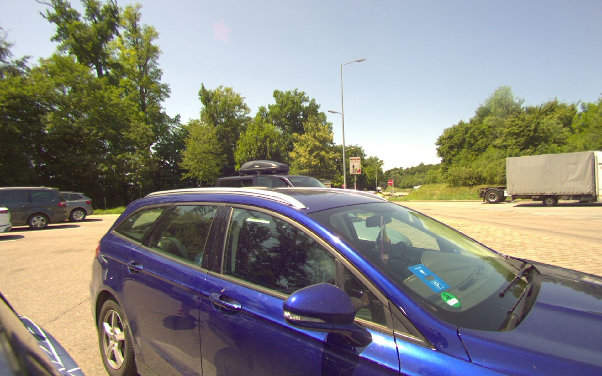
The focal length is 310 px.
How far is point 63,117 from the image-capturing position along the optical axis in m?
27.3

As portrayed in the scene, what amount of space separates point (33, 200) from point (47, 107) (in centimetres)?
1669

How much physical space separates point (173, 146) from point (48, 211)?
27.0m

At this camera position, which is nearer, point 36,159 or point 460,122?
point 36,159

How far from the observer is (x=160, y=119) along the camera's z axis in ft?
121

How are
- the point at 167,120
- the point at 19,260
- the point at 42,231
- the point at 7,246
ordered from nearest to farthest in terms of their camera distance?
the point at 19,260 < the point at 7,246 < the point at 42,231 < the point at 167,120

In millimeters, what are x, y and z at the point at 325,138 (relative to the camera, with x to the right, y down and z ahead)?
(2387, -3809, 25120)

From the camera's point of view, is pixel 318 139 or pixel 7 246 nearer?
pixel 7 246

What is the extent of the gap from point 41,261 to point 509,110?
49906mm

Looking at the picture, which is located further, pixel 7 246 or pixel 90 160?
pixel 90 160

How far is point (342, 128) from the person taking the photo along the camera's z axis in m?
27.2

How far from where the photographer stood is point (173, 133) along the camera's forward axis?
39436mm

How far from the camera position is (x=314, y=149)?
2544 cm

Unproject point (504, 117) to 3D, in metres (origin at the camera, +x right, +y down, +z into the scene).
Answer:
(28.58, -9.24, 42.89)

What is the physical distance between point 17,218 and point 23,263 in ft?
24.8

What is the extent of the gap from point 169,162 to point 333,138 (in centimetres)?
2711

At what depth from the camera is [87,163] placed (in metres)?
23.8

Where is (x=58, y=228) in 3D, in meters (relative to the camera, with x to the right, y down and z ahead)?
(-10.17, 1.74, 13.38)

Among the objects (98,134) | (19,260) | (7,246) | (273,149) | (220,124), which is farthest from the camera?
(220,124)

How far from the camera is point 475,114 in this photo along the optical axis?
49.0m

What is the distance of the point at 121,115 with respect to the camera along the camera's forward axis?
28965mm

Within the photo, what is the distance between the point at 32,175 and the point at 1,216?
48.5ft

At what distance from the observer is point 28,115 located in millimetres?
24764
